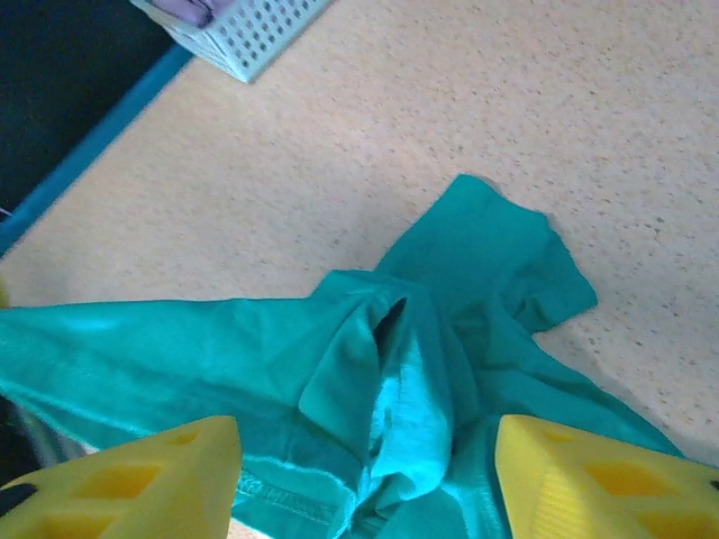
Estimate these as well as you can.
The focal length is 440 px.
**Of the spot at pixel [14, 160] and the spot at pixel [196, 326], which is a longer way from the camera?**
The spot at pixel [14, 160]

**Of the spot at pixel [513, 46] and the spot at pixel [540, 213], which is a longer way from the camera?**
The spot at pixel [513, 46]

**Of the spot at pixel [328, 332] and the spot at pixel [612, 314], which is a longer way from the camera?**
The spot at pixel [612, 314]

